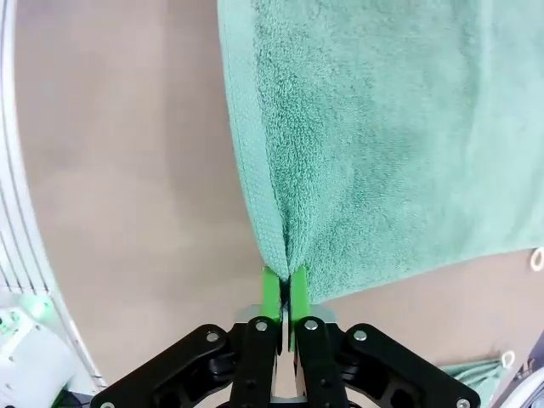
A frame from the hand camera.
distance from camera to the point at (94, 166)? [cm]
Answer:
17.2 centimetres
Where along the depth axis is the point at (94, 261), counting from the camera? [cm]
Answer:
19.7 centimetres
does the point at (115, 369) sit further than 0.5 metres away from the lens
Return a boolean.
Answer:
false
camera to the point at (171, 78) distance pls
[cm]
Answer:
15.9 centimetres
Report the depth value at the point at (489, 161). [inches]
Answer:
7.2 inches
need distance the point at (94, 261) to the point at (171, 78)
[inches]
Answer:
5.5 inches
